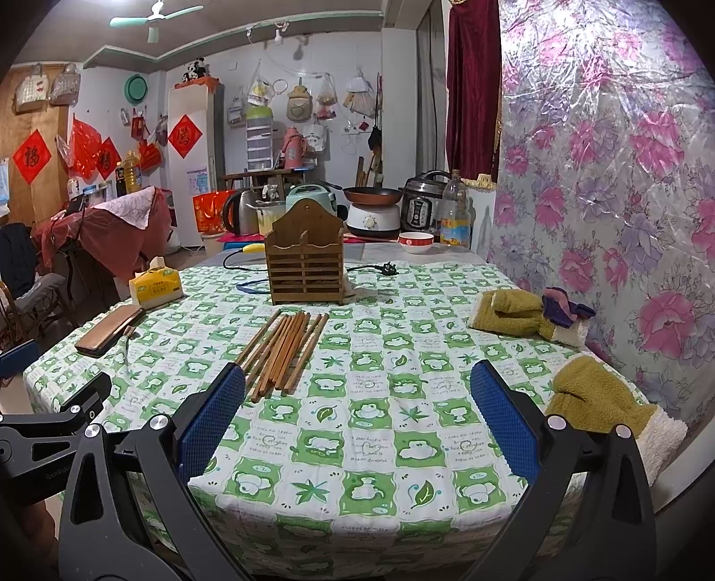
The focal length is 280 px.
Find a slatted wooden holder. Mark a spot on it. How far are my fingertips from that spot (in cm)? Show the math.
Where the fingertips would meet: pixel (360, 362), depth ≈ 12.9 cm
Slatted wooden holder: pixel (304, 245), depth ≈ 48.5 cm
Ahead = object depth − fingertip depth = 48.5 − 12.9 = 35.6 cm
Right of the fingertips ≈ -9.8 cm
Down from the fingertips ≈ -11.1 cm
Straight-line distance = √(ahead² + right² + down²) = √(35.6² + (-9.8)² + (-11.1)²) = 38.6 cm
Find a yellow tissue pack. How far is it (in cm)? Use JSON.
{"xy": [155, 287], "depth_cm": 47.5}
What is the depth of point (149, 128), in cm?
200.5
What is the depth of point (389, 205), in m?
1.058
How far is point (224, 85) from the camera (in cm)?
202.1
